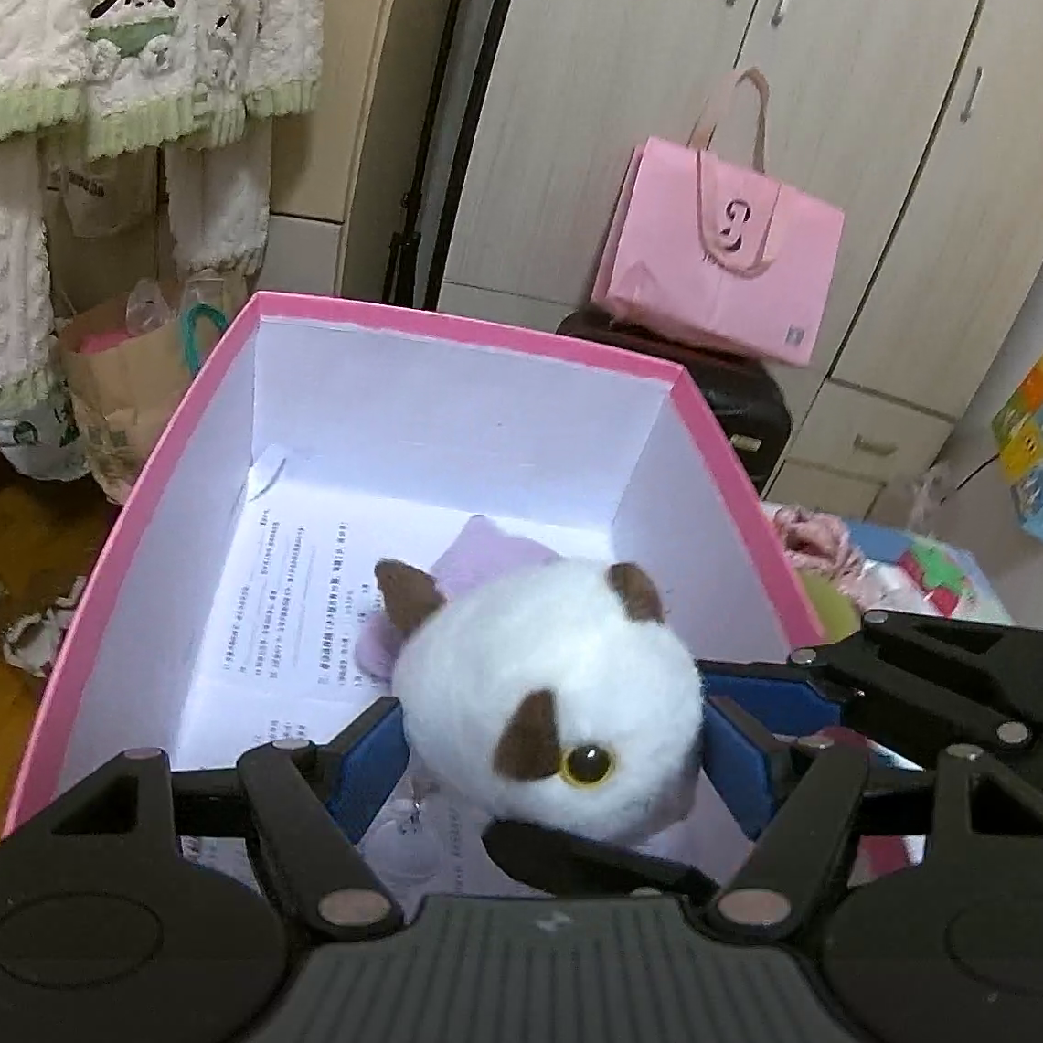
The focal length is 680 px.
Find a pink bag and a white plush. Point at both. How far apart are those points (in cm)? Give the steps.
Pink bag: pixel (717, 256), depth ≈ 86.4 cm
White plush: pixel (549, 627), depth ≈ 13.5 cm
Gap across the image ≈ 48.1 cm
Depth gap = 86.4 − 13.5 = 72.9 cm
Total distance = √(gap across the image² + depth gap²) = √(48.1² + 72.9²) = 87.3 cm
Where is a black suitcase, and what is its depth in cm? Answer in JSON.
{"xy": [742, 397], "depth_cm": 91.8}
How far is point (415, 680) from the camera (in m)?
0.140
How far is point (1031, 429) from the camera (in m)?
0.883
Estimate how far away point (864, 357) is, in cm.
110.3
